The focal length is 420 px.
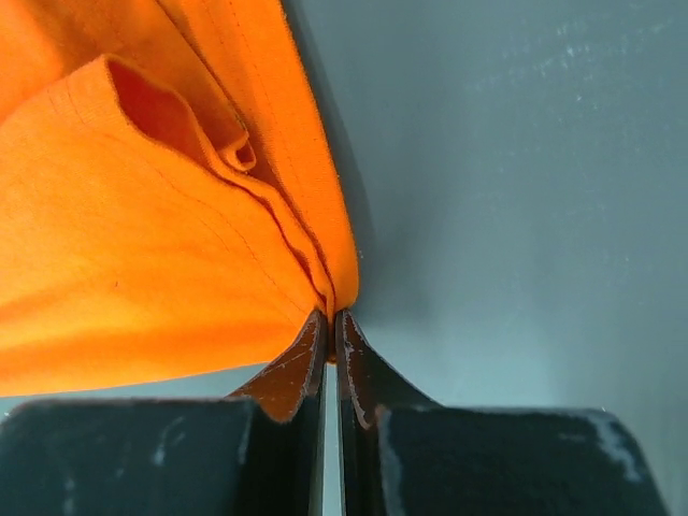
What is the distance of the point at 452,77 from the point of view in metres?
0.104

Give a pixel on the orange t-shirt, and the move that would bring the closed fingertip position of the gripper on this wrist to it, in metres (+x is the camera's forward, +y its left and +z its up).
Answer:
[140,226], offset (-0.009, 0.064, 0.032)

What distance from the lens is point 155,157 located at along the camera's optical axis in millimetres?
120

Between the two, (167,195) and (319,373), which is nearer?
(319,373)

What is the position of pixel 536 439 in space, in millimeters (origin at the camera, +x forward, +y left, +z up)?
(32, -15, -14)

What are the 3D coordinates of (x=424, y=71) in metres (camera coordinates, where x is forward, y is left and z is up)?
(0.105, -0.020, 0.048)

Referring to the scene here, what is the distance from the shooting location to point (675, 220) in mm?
110

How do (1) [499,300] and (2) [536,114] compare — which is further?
(1) [499,300]

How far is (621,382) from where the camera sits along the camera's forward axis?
14.0 cm

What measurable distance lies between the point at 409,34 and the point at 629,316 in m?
0.104

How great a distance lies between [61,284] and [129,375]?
0.048m

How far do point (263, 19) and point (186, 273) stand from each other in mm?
86

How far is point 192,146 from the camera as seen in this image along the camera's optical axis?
0.390ft

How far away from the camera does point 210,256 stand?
0.143m

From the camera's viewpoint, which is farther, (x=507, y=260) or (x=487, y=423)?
(x=507, y=260)

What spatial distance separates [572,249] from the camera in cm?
12.1

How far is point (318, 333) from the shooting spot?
0.386 ft

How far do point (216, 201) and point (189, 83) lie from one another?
1.34 inches
